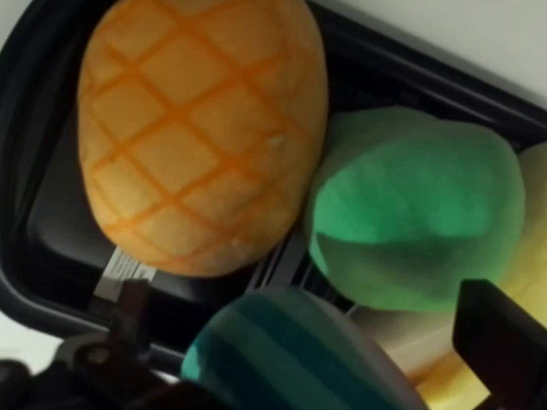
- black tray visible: yep
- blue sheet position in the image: not in the image
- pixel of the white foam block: no white foam block visible
